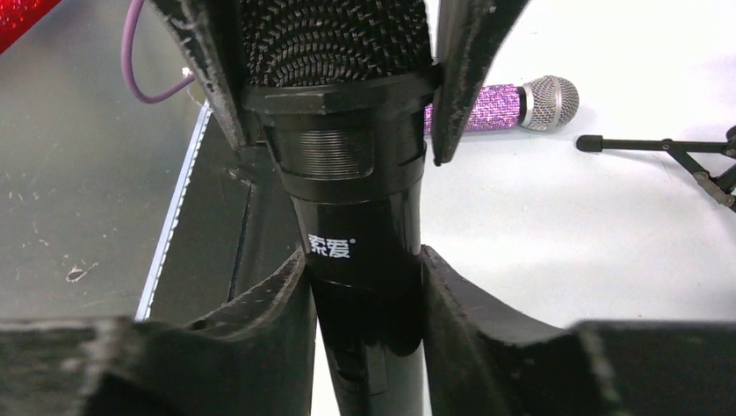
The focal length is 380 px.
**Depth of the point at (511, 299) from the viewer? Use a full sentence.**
Relative to the camera, the point at (511, 299) sits at a depth of 282 millimetres.

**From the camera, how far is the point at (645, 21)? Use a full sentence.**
The point at (645, 21) sits 460 millimetres from the camera.

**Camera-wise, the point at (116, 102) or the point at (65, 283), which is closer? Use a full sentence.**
Between the point at (65, 283) and the point at (116, 102), the nearer to the camera turns out to be the point at (65, 283).

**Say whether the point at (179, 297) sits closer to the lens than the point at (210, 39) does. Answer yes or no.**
No

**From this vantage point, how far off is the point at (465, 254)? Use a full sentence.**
Relative to the camera, the point at (465, 254) sits at a depth of 303 millimetres.

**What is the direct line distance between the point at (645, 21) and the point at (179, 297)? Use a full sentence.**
The segment joining the point at (645, 21) and the point at (179, 297) has a length of 596 millimetres.

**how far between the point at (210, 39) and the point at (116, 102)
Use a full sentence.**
From the point at (210, 39) to the point at (116, 102) it is 416 millimetres.

